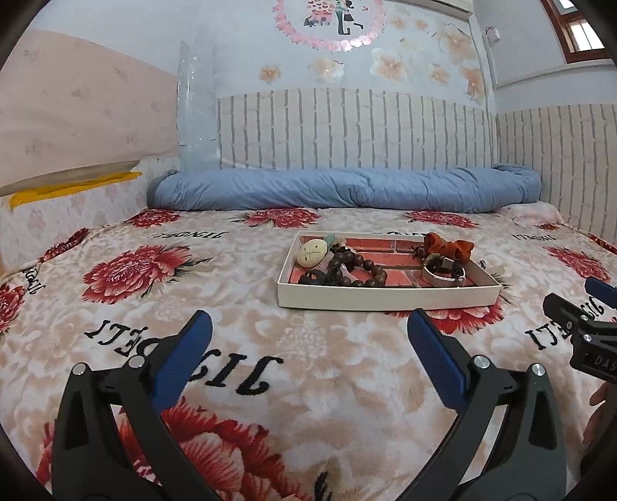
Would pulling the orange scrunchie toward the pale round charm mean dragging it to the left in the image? yes
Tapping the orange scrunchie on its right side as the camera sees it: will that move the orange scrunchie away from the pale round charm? no
